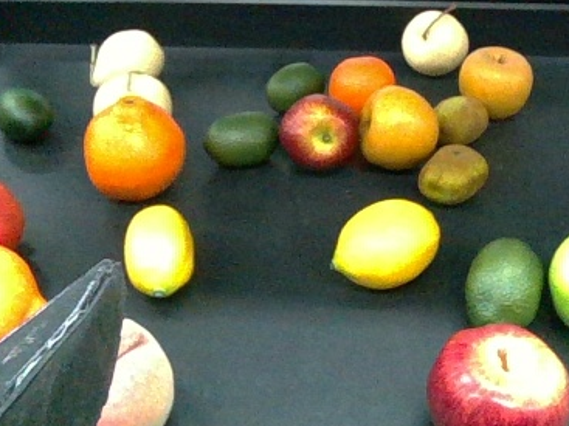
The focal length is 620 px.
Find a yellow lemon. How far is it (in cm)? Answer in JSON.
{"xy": [388, 243], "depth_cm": 49.9}
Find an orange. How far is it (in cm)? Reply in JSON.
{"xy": [132, 140], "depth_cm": 58.2}
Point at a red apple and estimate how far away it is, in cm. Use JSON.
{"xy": [498, 383], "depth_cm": 35.2}
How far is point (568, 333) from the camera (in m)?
0.462
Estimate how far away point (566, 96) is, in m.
0.816
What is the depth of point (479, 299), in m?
0.460
